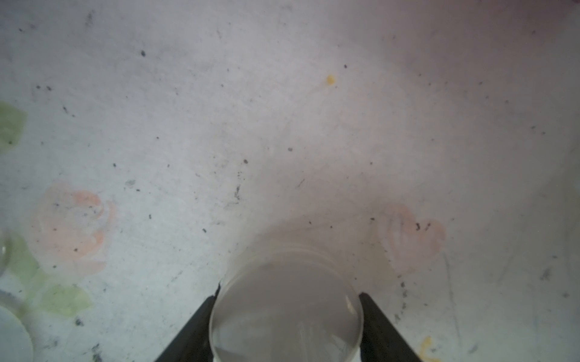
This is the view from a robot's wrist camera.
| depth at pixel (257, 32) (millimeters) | 96 |
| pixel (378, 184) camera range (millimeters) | 106 |
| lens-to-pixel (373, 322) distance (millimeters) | 76 |
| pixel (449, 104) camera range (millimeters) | 102 |
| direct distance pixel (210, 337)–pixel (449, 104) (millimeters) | 145 |
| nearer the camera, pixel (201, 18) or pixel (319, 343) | pixel (319, 343) |
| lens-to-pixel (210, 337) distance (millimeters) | 74 |
